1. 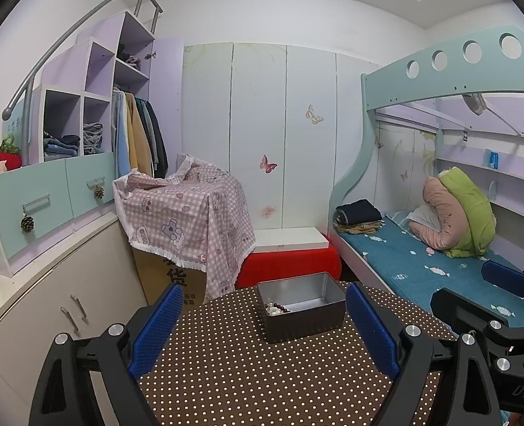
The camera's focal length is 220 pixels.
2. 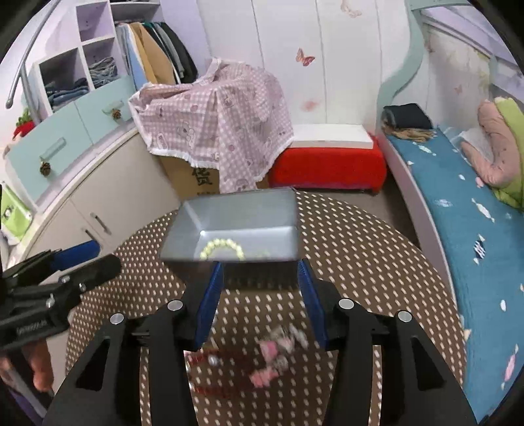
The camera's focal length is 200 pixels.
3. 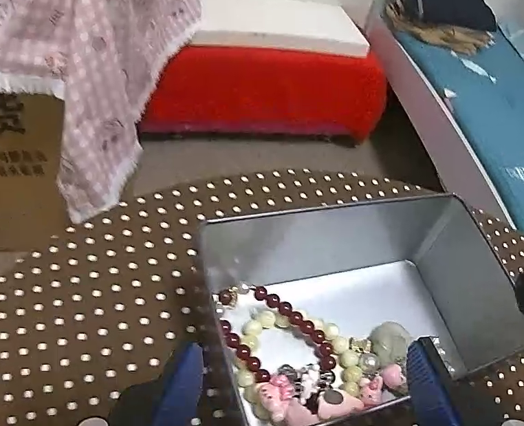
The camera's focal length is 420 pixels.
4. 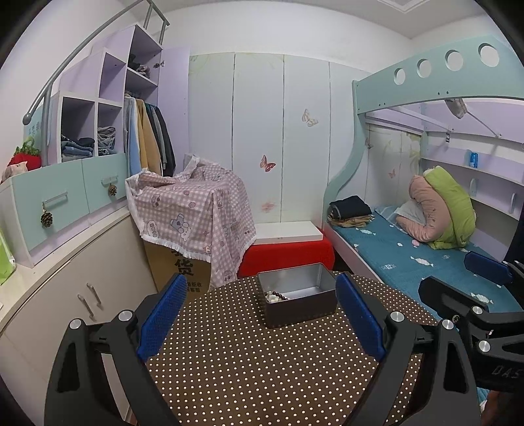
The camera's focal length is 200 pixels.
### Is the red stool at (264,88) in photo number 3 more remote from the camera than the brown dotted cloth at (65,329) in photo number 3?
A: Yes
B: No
A

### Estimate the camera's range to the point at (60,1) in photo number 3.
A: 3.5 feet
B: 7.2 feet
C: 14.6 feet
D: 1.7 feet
D

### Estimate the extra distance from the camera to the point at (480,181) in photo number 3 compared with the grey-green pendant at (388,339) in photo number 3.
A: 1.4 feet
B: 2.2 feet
B

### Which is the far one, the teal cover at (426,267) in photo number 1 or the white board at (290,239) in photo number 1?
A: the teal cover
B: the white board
B

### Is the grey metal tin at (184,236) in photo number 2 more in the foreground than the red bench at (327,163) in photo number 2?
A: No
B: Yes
B

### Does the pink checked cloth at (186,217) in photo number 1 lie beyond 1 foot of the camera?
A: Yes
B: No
A

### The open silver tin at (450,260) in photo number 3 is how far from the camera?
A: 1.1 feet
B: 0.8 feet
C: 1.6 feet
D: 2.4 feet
B

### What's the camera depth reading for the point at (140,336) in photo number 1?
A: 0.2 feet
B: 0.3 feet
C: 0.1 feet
A

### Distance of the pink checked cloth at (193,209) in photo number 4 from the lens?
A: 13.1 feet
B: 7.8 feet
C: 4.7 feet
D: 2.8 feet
D

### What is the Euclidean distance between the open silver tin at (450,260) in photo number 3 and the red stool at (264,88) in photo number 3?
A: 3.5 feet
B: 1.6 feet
A

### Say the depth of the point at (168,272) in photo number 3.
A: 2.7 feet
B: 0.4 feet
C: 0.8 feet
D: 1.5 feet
C

